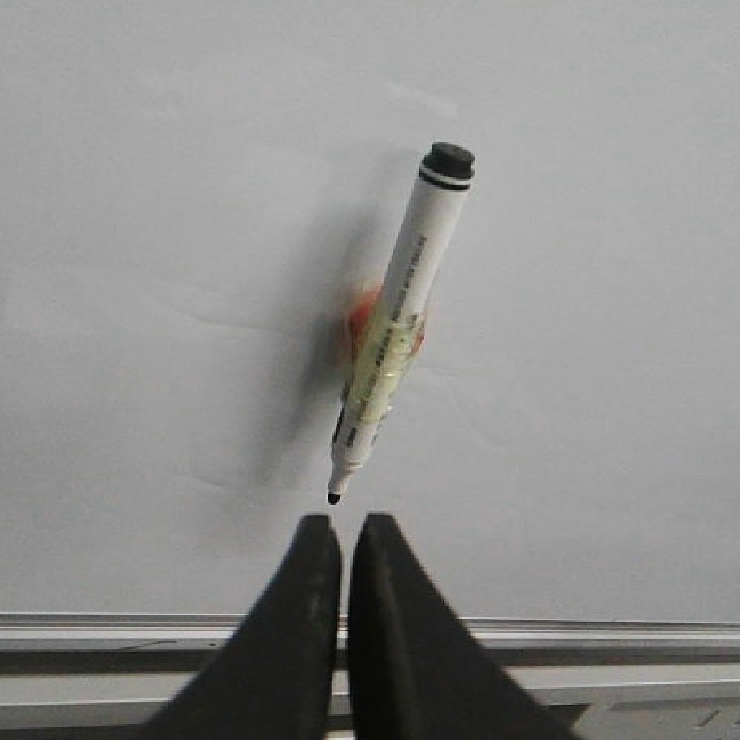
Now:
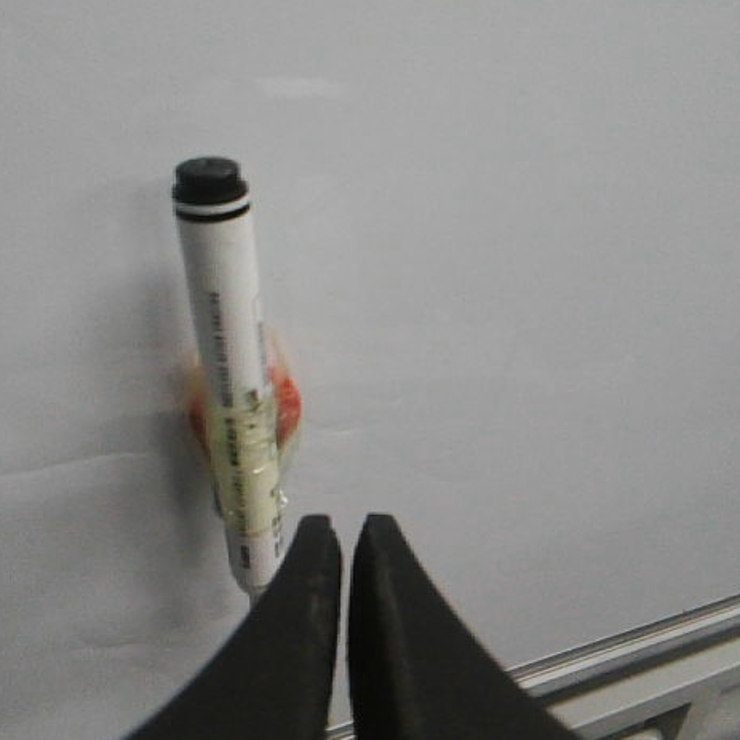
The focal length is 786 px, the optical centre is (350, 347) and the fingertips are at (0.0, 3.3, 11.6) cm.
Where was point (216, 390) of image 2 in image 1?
[391, 306]
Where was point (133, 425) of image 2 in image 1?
[304, 317]
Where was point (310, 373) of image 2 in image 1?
[435, 324]
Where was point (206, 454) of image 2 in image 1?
[353, 354]
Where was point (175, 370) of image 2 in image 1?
[347, 286]
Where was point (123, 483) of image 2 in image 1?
[279, 356]
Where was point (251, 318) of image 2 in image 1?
[436, 264]
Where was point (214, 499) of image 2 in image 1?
[344, 388]
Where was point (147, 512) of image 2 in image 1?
[283, 385]
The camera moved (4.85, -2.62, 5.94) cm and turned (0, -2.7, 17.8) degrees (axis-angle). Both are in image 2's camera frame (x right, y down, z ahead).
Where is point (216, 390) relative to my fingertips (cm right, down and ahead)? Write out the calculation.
Match in image 1: (391, 306)
Lens distortion: small
Corrected for the turn = (391, 306) rotated by (0, 2.7, -17.8) degrees = (413, 290)
Parallax in x = 413 - 216 = 197 px
Pixels from centre = 413 - 350 = 63 px
Depth = (focal length × move right - pixels from centre × move ahead) / parallax = (786 × 4.85 - 63 × 5.94) / 197 = (3812.1 - 374.22) / 197 = 3437.88 / 197 = 17.5 cm
Right of the camera = (x - centre x) × depth / focal length = (216 - 350) × 17.5 / 786 = -3.0 cm
Down from the camera = (y - centre y) × depth / focal length = (390 - 347) × 17.5 / 786 = 1.0 cm
Offset = (right, down, depth) - fingertips = (-3.0, 1.0, 17.5) - (0.0, 3.3, 11.6) = (-3.0, -2.3, 5.9) cm
Between the fingers? no
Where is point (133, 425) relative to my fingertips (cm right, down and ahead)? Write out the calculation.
Match in image 1: (304, 317)
Lens distortion: small
Corrected for the turn = (304, 317) rotated by (0, 2.7, -17.8) degrees = (334, 327)
Parallax in x = 334 - 133 = 201 px
Pixels from centre = 334 - 350 = -16 px
Depth = (focal length × move right - pixels from centre × move ahead) / parallax = (786 × 4.85 - (-16) × 5.94) / 201 = (3812.1 - (-95.04)) / 201 = 3907.14 / 201 = 19.4 cm
Right of the camera = (x - centre x) × depth / focal length = (133 - 350) × 19.4 / 786 = -5.4 cm
Down from the camera = (y - centre y) × depth / focal length = (425 - 347) × 19.4 / 786 = 1.9 cm
Offset = (right, down, depth) - fingertips = (-5.4, 1.9, 19.4) - (0.0, 3.3, 11.6) = (-5.4, -1.4, 7.8) cm
Between the fingers? no
